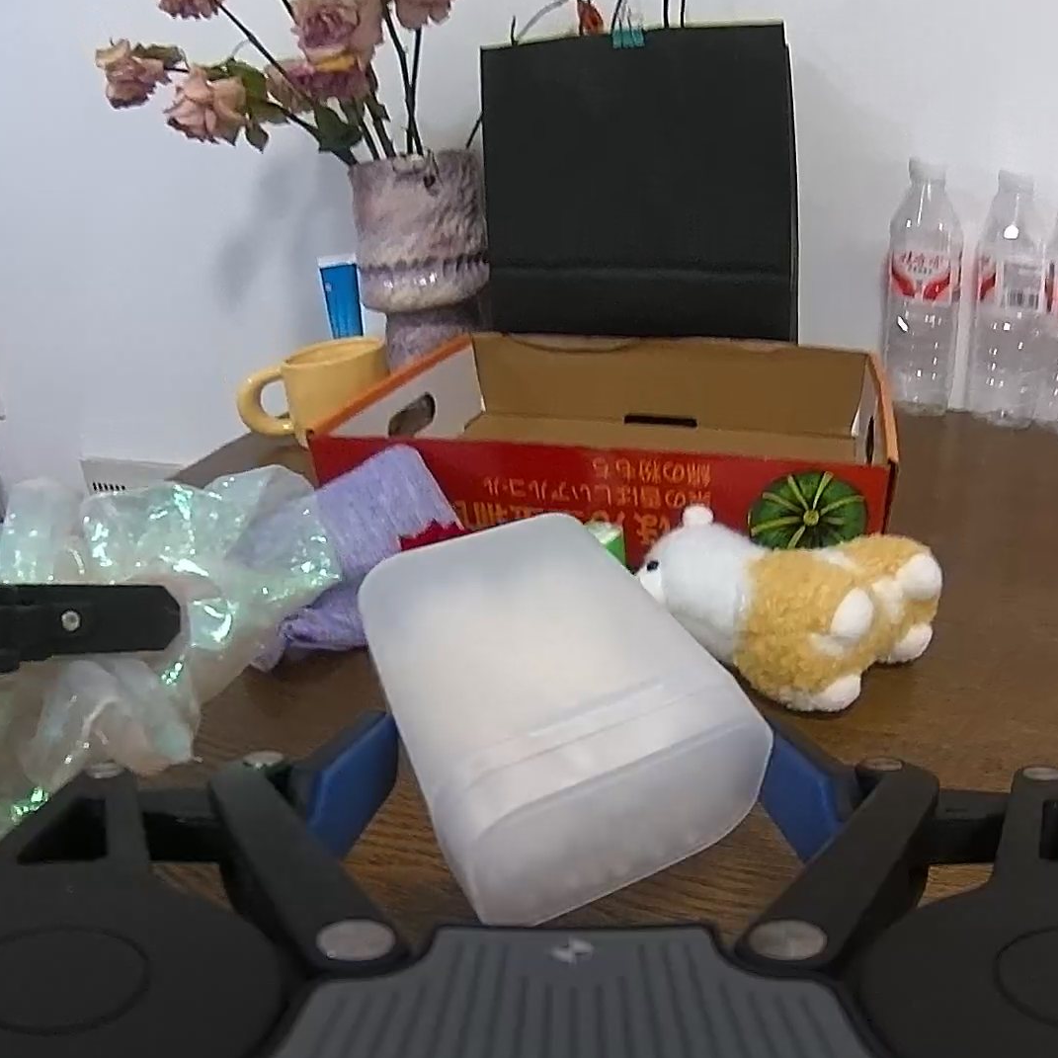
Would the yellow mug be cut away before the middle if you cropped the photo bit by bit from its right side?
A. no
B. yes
A
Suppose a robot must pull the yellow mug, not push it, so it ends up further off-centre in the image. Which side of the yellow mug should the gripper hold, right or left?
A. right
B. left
B
